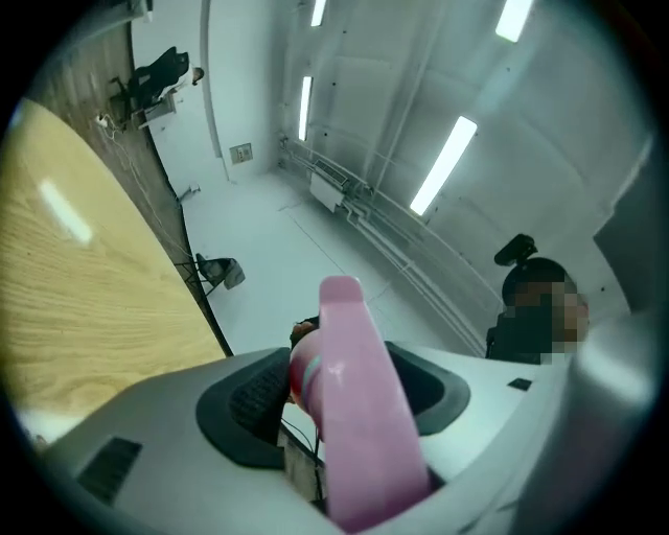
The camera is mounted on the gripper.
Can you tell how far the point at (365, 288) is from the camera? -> 311.4 centimeters
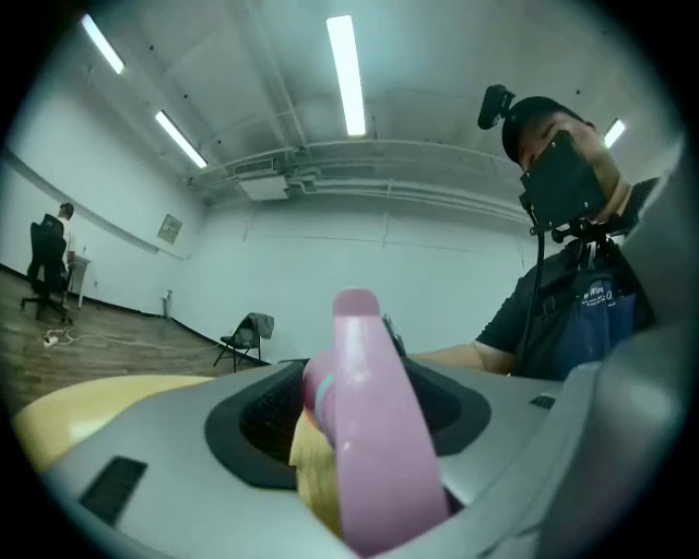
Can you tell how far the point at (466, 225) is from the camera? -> 285.5 centimeters
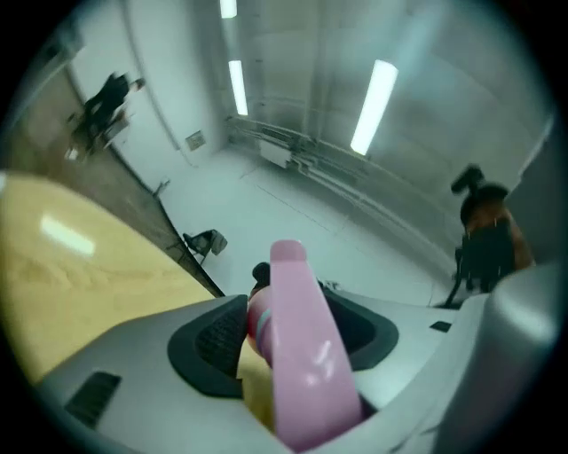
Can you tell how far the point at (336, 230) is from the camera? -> 296.6 centimeters
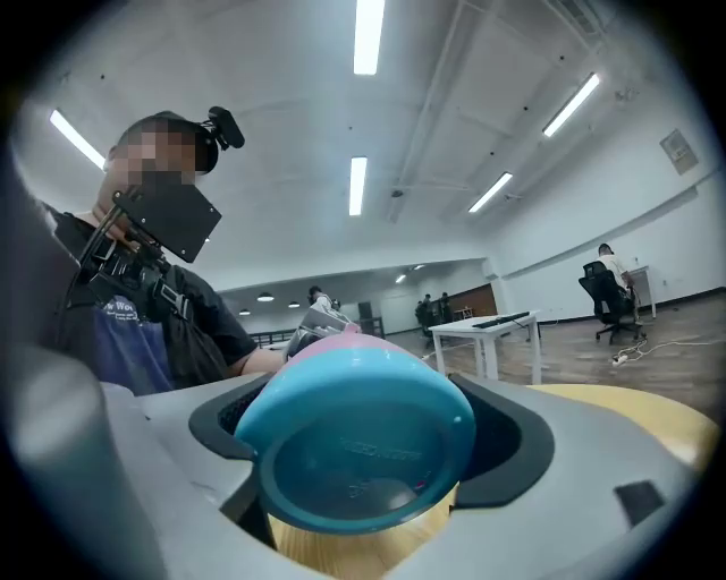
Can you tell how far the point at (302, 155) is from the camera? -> 270.0 centimeters
